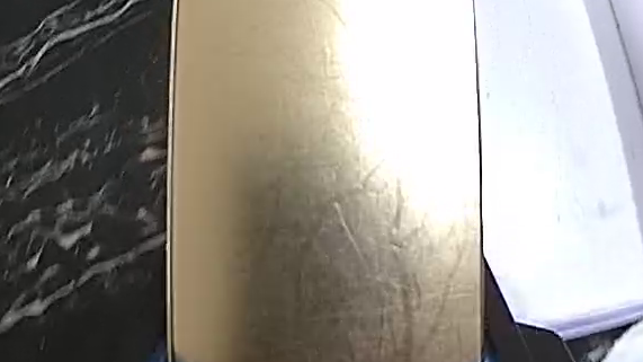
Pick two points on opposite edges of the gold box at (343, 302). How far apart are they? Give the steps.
True size ≈ 4.3 cm
Endpoints: (169, 302), (481, 302)
Apparent size = 481 - 169 = 312 px
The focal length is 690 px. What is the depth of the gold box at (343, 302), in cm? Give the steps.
Distance = focal length * true size / apparent size = 690 * 4.3 / 312 = 9.5 cm
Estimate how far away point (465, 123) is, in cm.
9.5
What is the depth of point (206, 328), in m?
0.088
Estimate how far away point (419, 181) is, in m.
0.093
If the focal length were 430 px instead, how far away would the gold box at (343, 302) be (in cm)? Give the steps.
Distance = focal length * true size / apparent size = 430 * 4.3 / 312 = 5.9 cm
